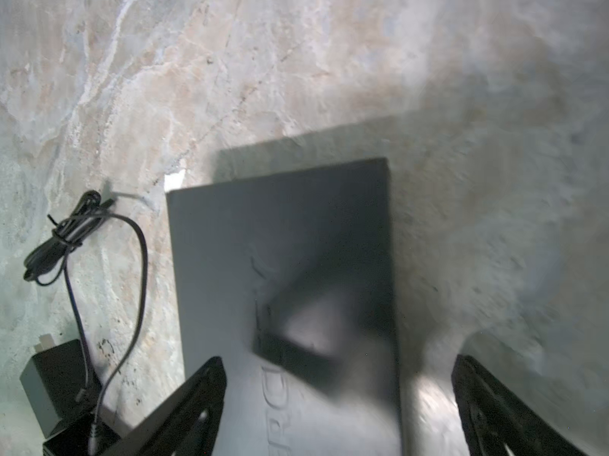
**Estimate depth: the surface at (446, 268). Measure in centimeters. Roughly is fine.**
9

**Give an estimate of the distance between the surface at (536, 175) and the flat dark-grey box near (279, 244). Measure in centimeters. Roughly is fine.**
9

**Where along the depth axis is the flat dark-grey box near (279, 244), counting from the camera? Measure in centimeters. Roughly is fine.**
10

